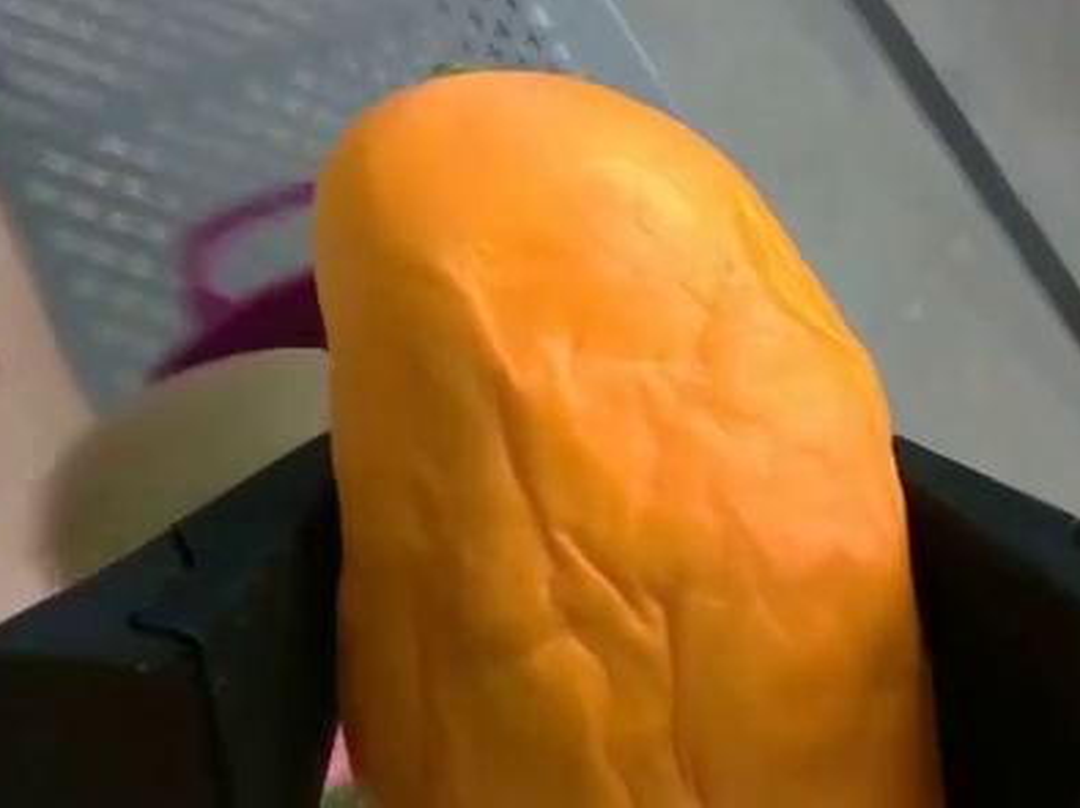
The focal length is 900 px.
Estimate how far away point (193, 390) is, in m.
0.163
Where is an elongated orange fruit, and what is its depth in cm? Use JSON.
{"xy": [609, 453], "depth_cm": 6.9}
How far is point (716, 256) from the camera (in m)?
0.079
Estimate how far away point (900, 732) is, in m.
0.072
